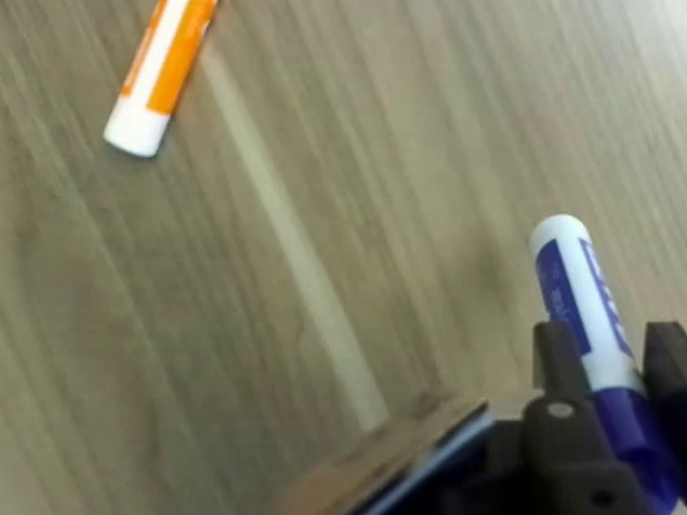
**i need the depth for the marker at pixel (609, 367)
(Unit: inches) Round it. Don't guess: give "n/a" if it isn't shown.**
6 in

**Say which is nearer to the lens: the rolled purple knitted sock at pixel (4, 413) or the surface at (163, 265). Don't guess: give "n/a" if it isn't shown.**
n/a

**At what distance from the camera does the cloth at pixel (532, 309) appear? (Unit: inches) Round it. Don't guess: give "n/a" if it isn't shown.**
n/a

